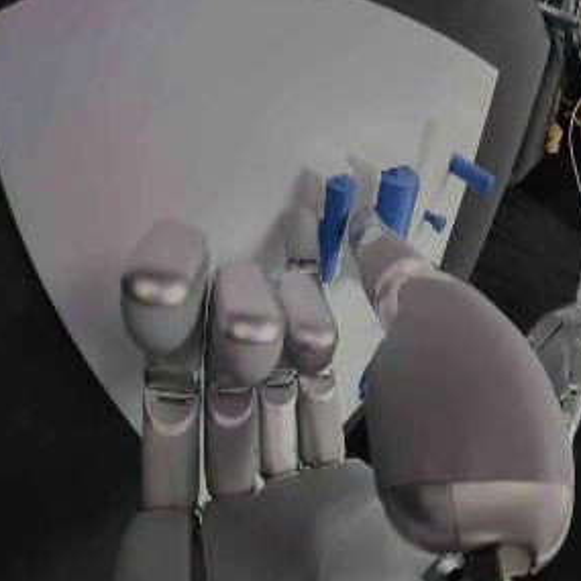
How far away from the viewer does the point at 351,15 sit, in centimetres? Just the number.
10.6
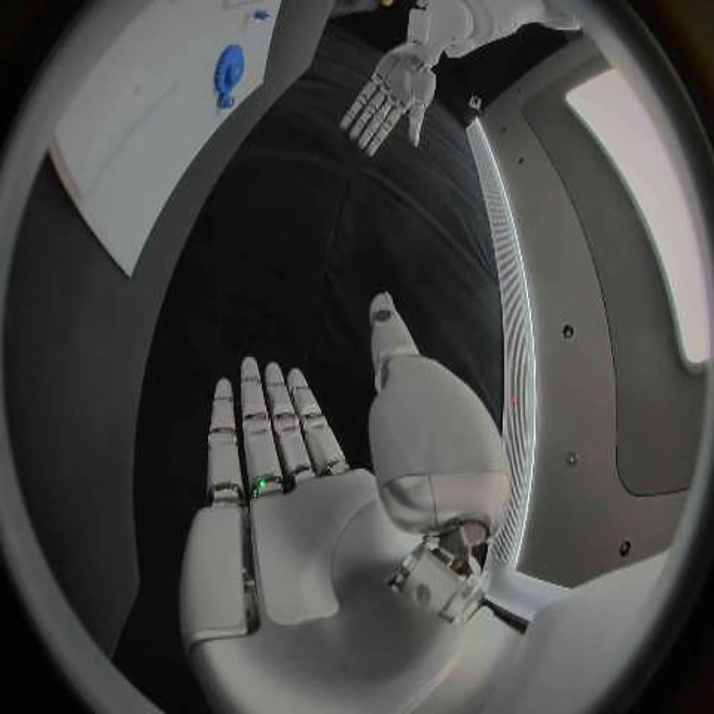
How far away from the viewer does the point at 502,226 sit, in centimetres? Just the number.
142.2
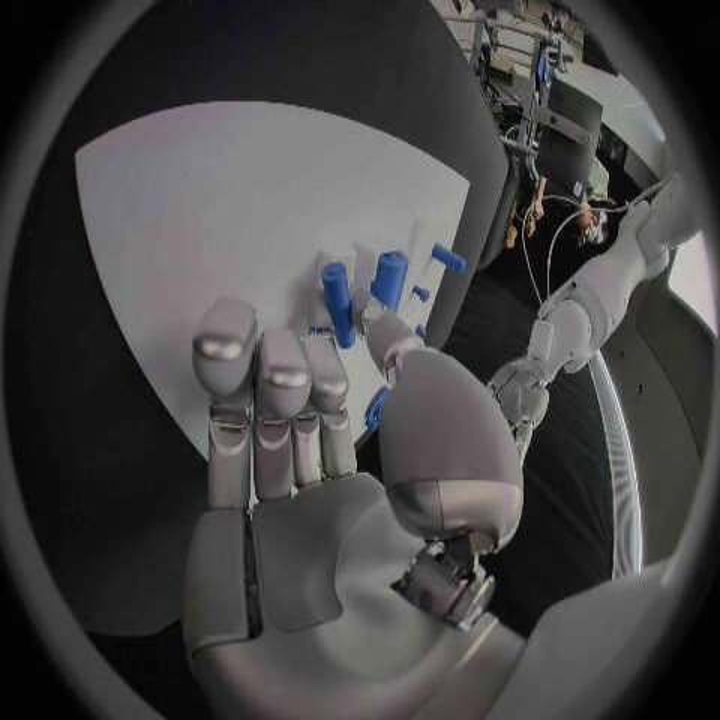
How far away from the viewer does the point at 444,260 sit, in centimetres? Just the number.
22.4
